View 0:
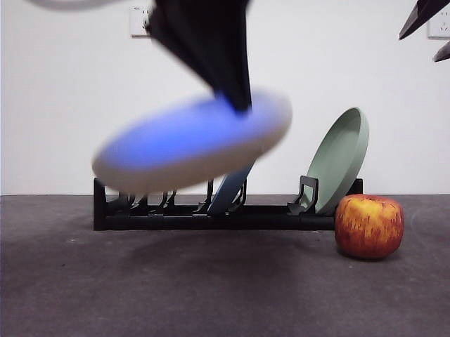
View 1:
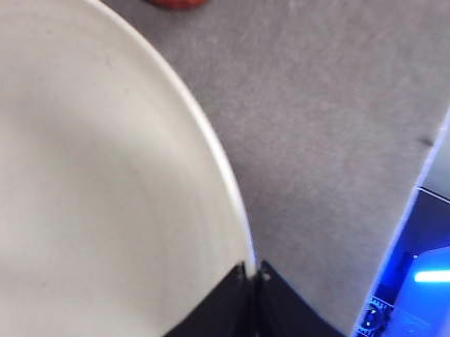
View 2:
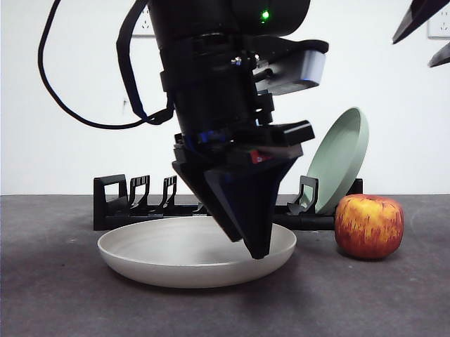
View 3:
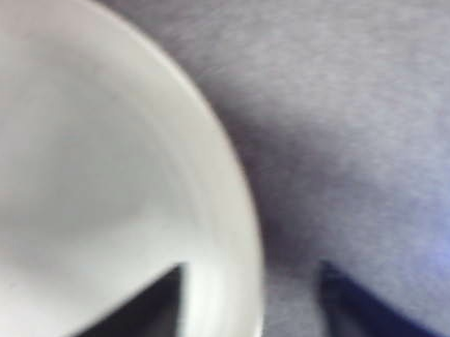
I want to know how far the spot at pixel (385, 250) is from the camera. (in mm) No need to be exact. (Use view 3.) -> 163 millimetres
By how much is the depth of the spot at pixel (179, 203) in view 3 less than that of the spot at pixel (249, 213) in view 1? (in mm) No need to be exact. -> 113 millimetres
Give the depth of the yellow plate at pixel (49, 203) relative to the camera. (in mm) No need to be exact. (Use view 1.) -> 180 millimetres
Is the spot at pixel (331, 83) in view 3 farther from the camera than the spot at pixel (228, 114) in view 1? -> nope
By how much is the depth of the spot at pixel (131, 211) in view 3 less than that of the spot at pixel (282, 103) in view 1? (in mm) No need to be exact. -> 117 millimetres
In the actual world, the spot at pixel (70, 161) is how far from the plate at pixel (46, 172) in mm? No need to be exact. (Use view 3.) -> 9 millimetres
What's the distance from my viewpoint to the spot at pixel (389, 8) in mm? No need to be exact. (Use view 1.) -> 289 millimetres
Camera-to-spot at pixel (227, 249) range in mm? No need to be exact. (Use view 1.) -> 148 millimetres
